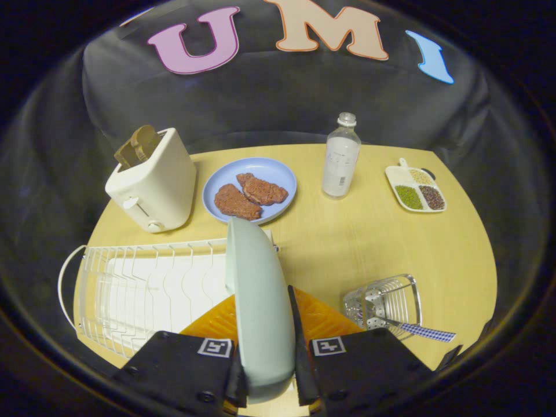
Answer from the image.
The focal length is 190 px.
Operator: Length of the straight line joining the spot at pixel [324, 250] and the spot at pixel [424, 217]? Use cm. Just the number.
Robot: 27
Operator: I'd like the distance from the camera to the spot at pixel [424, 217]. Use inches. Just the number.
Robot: 13
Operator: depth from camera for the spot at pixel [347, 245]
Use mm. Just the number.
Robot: 312
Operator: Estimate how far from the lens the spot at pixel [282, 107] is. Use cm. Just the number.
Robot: 56
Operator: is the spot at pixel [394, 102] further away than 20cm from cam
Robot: Yes
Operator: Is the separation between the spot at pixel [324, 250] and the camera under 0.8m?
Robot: Yes
